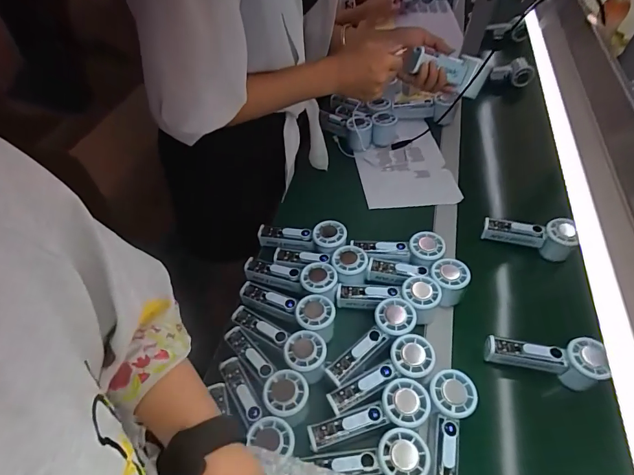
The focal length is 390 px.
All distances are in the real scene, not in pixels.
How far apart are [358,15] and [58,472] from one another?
131.3 cm

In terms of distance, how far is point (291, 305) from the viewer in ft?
1.907

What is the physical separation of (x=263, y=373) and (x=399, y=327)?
0.649 feet

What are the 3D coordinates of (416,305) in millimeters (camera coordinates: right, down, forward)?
(145, 99, 569)

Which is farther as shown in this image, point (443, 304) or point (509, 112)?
point (509, 112)

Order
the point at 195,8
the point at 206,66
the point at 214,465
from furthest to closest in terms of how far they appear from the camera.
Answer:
the point at 206,66 > the point at 195,8 > the point at 214,465

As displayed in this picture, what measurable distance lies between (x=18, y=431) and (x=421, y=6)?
1531mm

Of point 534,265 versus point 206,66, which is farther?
point 534,265

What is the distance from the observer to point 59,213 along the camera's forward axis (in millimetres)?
200

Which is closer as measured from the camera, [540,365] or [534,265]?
[540,365]

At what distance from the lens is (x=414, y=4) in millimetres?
1321

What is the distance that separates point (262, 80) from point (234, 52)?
4.58 inches

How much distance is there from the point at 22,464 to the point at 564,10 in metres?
0.575

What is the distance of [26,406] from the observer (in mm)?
149

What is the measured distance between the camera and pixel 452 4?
56.18 inches

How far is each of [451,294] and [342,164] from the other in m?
0.401

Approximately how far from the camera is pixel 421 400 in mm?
484

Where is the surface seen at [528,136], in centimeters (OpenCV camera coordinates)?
(63.2, -30.0, 117.6)

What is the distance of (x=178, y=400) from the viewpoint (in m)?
0.314

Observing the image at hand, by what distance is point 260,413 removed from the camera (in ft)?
1.572

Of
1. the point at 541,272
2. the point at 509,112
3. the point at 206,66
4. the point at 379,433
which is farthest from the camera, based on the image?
the point at 509,112

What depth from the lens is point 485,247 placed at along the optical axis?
756 mm

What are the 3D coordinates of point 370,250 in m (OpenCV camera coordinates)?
(0.091, 0.022, 0.658)
